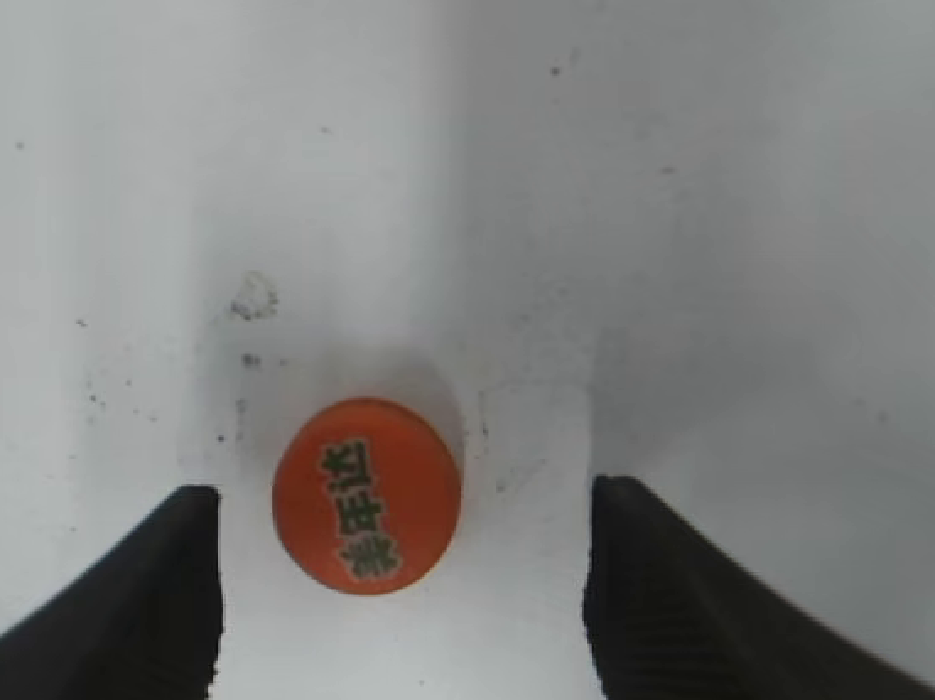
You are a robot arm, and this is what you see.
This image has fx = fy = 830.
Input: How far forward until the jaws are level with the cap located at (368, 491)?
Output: Roughly 0.5 centimeters
